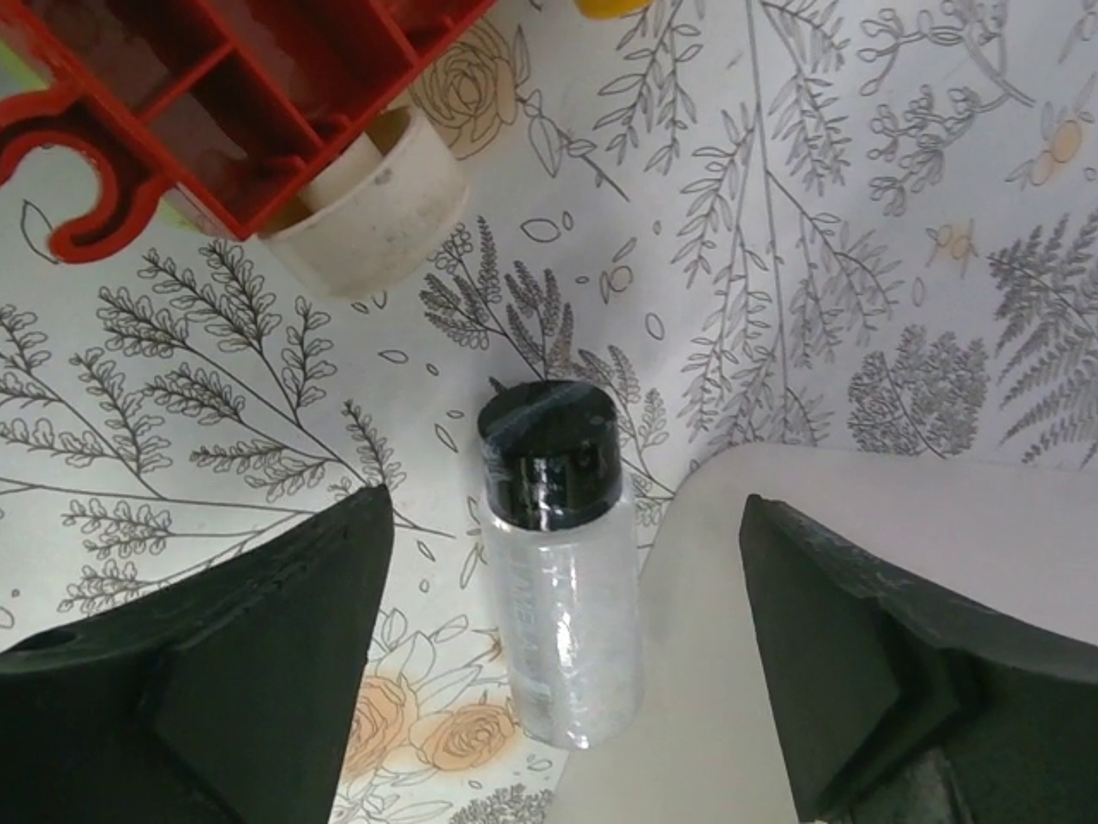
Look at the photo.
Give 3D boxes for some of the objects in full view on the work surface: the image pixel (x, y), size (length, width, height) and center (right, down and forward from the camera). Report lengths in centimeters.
- clear bottle with black cap: [560, 536], [9.0, 3.1, 3.4], [0.0, 3.6, 17.5] cm

